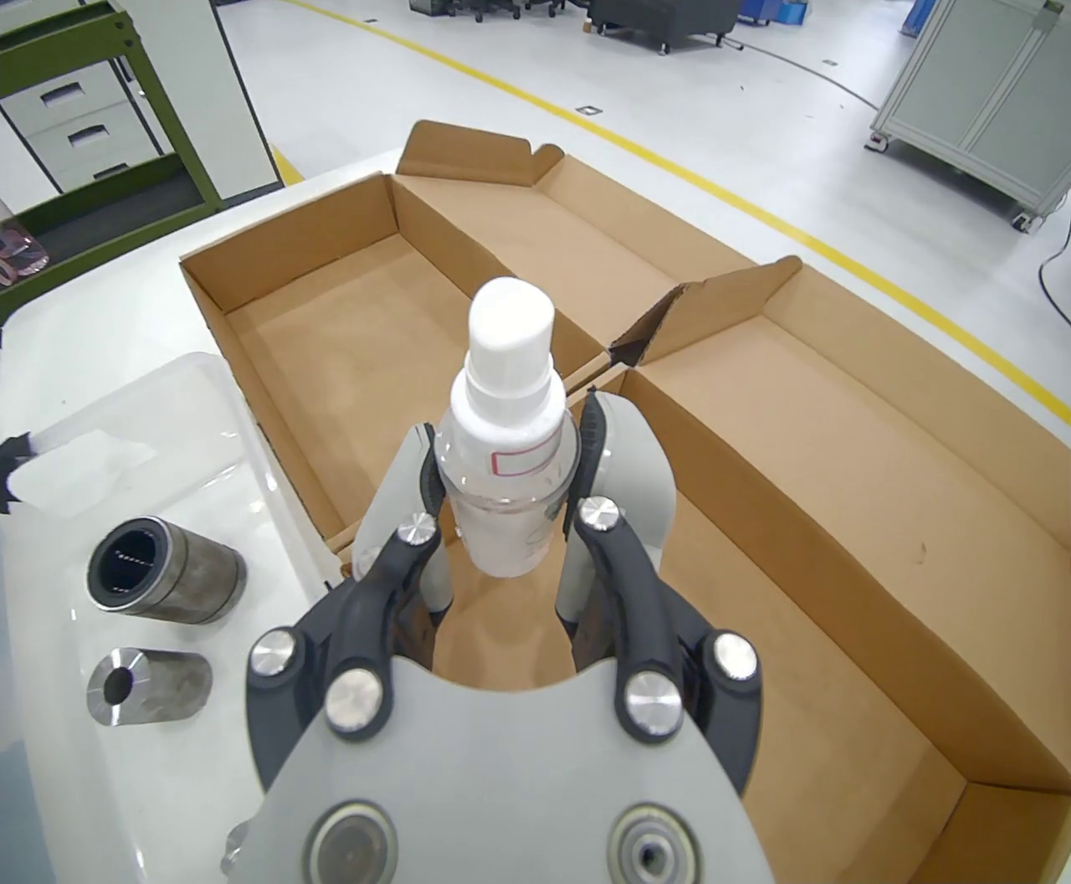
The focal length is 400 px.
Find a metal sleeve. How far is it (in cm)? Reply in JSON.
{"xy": [168, 570], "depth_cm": 19.8}
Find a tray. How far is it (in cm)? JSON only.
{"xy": [197, 362], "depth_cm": 23.1}
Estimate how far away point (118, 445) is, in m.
0.233
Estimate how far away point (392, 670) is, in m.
0.062
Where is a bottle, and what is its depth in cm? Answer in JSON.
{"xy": [510, 393], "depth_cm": 8.0}
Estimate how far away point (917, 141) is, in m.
1.661
